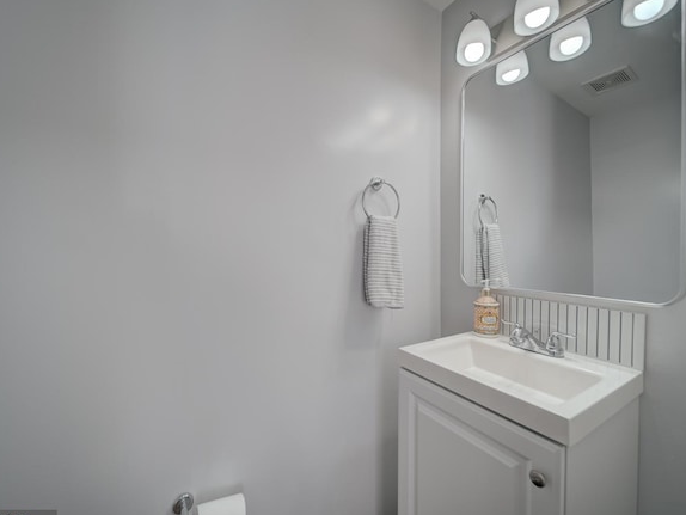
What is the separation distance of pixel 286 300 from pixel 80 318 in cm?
58

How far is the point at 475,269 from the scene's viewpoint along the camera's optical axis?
130 cm

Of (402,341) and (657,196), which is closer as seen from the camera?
(657,196)

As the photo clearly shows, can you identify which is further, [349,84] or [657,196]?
[349,84]

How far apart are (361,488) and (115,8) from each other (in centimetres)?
190

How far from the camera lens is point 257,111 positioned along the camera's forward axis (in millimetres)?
1000

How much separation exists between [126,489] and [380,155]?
1.45 meters

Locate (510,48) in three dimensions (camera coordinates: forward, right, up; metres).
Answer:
(1.15, 0.69, 0.86)

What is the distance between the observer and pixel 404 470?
3.38 ft

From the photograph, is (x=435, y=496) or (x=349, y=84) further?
(x=349, y=84)

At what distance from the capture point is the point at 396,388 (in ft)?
4.38

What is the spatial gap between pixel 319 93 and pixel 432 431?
1282 millimetres

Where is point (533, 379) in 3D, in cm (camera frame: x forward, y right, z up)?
(97, 65, -41)

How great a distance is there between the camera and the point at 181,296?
91cm

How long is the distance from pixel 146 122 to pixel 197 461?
1071 millimetres

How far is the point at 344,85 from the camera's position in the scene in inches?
45.8

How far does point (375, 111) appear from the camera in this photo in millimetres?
1245

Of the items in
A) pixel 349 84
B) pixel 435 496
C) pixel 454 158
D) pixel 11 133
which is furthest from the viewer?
pixel 454 158

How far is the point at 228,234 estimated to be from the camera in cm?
97

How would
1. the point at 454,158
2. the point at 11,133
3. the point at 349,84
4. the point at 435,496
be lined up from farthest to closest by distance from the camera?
the point at 454,158 > the point at 349,84 > the point at 435,496 > the point at 11,133

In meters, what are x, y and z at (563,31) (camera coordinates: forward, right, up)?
(0.99, 0.79, 0.80)

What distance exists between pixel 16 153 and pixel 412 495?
156 centimetres

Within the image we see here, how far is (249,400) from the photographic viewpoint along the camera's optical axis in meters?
1.01
